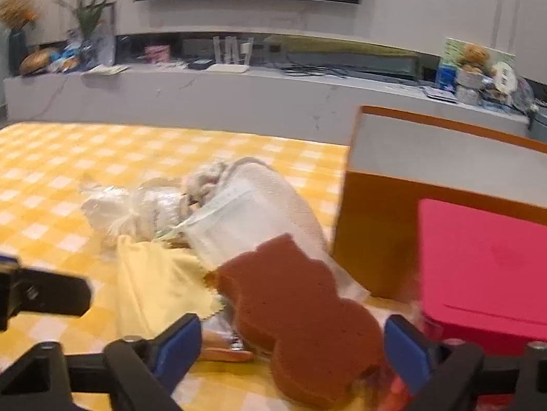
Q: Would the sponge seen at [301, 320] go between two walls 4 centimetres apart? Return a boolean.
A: False
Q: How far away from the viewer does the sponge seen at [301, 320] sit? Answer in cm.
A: 24.1 centimetres
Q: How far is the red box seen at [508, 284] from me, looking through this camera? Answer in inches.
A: 6.6 inches
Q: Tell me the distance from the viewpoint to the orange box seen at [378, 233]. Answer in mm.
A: 296 millimetres
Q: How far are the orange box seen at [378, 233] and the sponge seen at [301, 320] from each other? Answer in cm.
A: 9.8 centimetres
